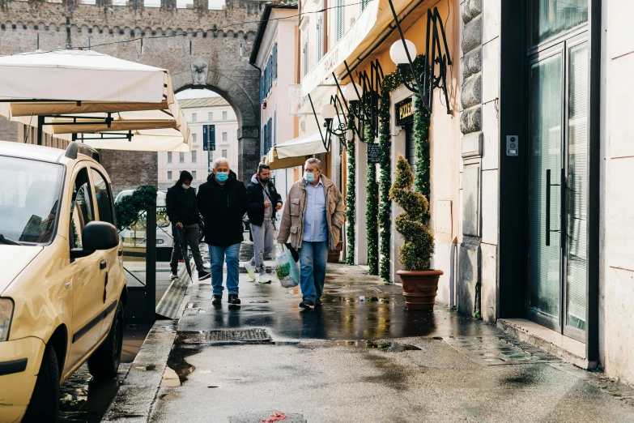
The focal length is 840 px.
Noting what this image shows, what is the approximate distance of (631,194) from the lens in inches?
219

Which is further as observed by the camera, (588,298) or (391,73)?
(391,73)

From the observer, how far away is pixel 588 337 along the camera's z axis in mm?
6086

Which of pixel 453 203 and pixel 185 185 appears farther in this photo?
pixel 185 185

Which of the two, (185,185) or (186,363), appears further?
(185,185)

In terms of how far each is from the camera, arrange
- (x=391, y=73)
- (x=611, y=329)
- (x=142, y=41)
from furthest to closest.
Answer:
(x=142, y=41), (x=391, y=73), (x=611, y=329)

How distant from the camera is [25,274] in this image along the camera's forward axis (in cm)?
410

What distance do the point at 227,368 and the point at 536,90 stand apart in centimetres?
390

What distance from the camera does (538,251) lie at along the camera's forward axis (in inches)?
311

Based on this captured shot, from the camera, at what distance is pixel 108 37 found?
40.9 metres

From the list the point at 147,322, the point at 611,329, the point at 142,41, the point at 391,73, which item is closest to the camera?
the point at 611,329

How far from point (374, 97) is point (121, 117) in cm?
433

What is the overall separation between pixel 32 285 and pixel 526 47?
560 cm

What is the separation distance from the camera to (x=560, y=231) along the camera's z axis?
7.14m

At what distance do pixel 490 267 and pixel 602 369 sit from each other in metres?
2.37

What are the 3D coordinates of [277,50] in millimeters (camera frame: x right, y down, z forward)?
(-1580, -6402, 33594)

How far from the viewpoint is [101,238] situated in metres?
4.83

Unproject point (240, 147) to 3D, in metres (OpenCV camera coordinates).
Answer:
(-3.99, -3.29, 43.72)

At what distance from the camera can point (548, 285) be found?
7.62 meters

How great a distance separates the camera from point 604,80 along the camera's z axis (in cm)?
598

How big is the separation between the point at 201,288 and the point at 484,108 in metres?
5.78

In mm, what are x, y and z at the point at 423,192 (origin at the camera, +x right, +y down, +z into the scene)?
(1394, -248, 11000)

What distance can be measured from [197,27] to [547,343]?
123 feet
